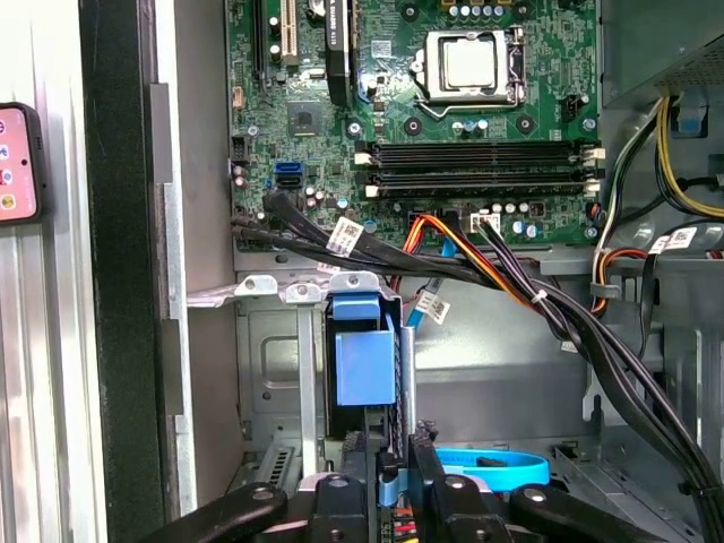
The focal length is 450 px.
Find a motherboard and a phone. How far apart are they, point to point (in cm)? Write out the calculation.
Motherboard: at (386, 112), depth: about 29.3 cm
Phone: at (20, 140), depth: about 29.2 cm
Gap across the image: about 24.2 cm
Depth gap = 29.3 - 29.2 = 0.1 cm
Total distance = sqrt(gap across the image^2 + depth gap^2) = sqrt(24.2^2 + 0.1^2) = 24.2 cm
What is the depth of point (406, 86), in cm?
29.3
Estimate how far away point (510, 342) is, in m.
0.320
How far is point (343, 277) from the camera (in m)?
0.158
